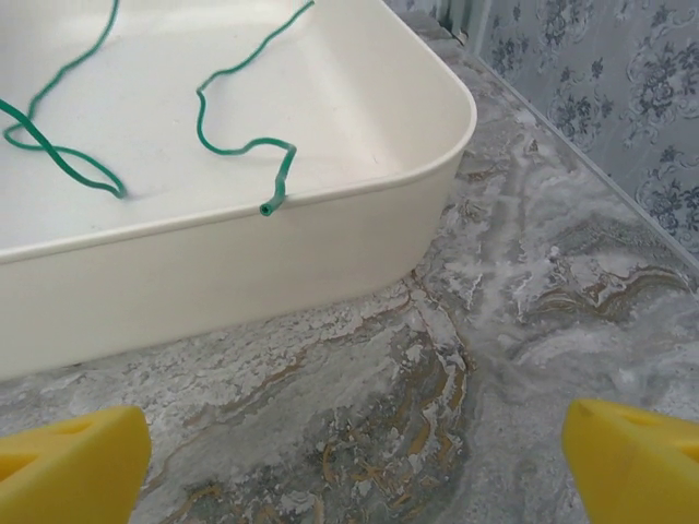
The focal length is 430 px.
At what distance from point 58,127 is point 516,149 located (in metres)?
0.297

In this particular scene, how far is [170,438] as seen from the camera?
0.156 m

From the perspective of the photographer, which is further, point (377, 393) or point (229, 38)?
point (229, 38)

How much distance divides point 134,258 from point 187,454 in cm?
7.6

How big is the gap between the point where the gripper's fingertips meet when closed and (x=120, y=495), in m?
0.049

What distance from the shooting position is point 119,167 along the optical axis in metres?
0.250

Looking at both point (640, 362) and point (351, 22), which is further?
point (351, 22)

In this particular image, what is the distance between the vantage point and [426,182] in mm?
139

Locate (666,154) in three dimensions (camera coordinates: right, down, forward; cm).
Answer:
(21.3, -7.3, 28.5)

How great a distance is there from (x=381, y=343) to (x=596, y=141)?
272 mm

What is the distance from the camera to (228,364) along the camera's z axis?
17.5 cm

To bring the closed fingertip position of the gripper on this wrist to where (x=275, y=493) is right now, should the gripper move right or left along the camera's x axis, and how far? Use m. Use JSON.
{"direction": "left", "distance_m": 0.027}

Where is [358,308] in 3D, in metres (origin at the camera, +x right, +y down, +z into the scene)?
(0.004, 0.021, 0.193)

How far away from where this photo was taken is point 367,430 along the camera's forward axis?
6.24 inches

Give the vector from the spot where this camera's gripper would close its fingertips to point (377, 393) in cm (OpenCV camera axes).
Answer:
(0.9, 1.6, 7.5)

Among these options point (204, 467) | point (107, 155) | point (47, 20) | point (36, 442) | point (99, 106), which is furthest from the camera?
point (47, 20)

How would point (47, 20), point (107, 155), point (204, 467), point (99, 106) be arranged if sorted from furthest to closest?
point (47, 20), point (99, 106), point (107, 155), point (204, 467)

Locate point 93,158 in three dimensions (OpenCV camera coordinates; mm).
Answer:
(-155, -62, 255)

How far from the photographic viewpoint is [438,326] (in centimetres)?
18.8

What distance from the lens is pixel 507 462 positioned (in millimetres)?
152

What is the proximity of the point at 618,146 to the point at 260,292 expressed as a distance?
301 millimetres

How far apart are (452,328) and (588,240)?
0.096 m

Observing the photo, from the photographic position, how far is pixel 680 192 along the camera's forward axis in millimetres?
280

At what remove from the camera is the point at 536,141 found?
0.917 feet

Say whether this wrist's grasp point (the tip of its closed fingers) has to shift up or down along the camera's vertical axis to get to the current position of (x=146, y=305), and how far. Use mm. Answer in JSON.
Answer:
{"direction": "up", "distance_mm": 21}

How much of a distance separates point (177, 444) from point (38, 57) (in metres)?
0.332

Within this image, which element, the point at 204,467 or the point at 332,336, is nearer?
the point at 204,467
